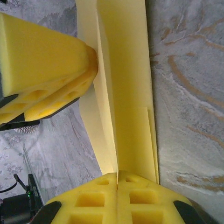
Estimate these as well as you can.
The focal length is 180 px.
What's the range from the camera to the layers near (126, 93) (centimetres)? 9.2
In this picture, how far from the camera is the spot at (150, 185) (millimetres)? 74
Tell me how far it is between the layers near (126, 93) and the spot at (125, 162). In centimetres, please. 3.6
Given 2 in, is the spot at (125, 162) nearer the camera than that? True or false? False
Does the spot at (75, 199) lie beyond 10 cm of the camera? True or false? False
